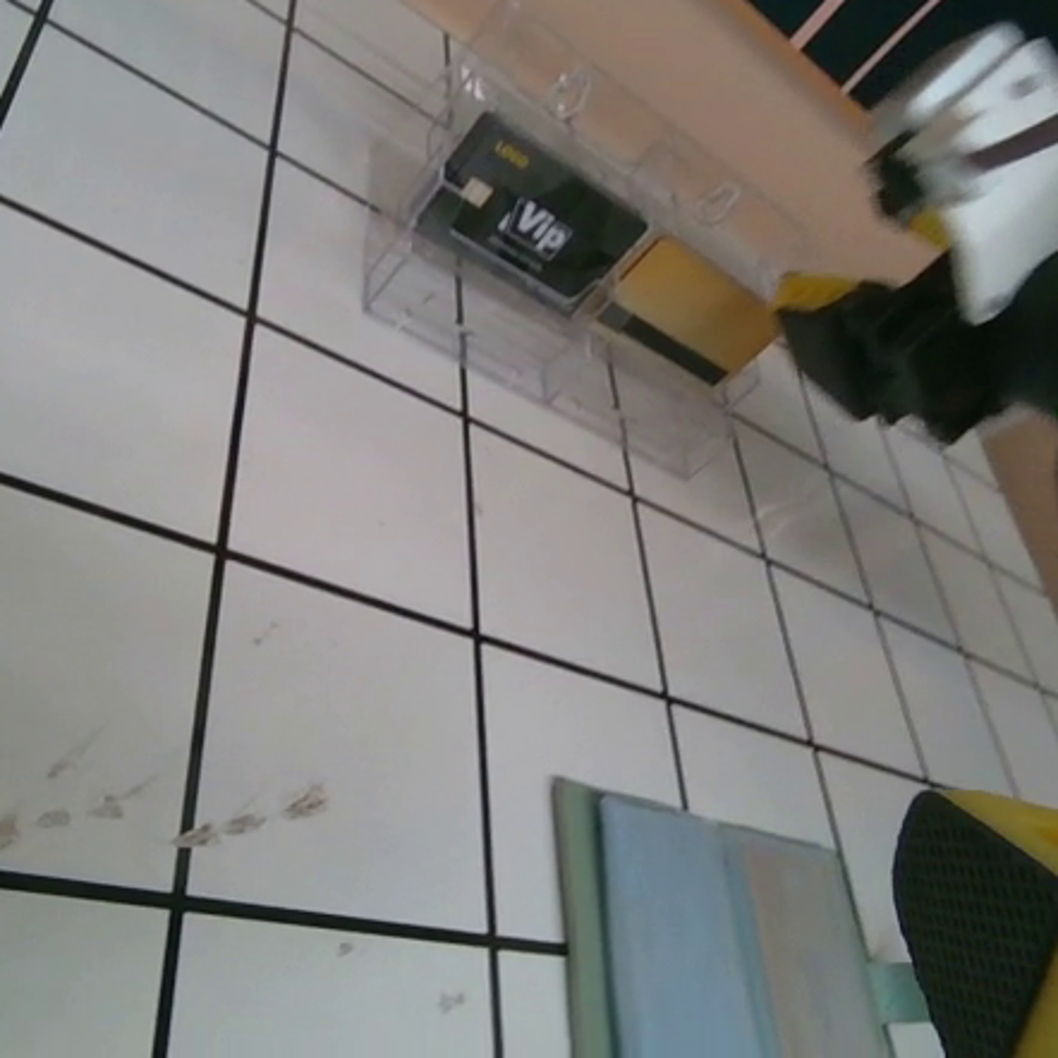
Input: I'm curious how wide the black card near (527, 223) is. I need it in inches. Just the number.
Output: 2.0
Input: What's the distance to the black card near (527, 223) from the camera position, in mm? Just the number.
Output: 399
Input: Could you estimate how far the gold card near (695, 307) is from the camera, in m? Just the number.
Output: 0.436
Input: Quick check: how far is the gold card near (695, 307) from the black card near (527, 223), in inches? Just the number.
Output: 3.7
